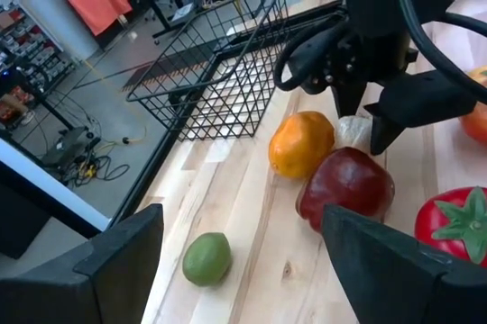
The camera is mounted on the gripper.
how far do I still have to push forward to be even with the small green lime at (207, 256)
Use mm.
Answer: 156 mm.
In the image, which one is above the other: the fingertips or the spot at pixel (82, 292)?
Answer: The fingertips.
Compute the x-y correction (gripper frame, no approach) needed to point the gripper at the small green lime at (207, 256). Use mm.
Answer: 20 mm left; 138 mm down.
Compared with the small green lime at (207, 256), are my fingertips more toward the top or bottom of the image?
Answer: Top.
